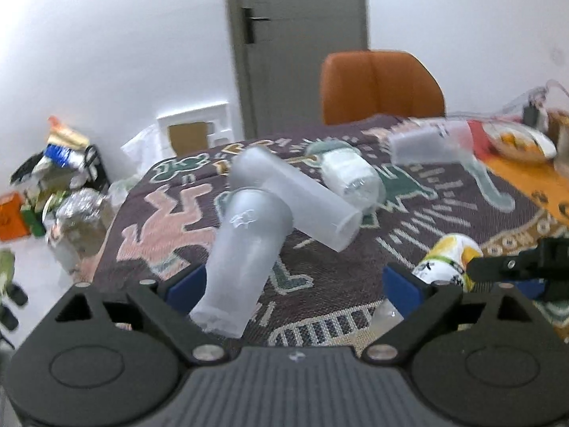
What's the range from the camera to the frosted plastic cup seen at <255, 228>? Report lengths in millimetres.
299 millimetres
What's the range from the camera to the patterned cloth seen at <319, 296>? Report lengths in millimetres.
297 millimetres
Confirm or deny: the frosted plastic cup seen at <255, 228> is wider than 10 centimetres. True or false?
False
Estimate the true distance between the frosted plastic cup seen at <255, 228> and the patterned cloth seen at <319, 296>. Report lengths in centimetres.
9.8 centimetres
